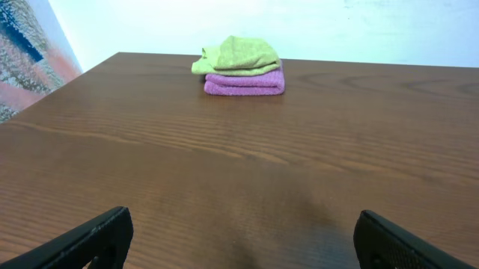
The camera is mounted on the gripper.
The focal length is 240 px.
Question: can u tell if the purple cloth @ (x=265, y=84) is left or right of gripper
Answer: Right.

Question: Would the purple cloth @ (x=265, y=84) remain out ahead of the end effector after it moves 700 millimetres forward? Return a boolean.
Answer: False

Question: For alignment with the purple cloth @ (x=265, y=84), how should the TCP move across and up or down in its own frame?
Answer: 44 millimetres to the right; 40 millimetres down.

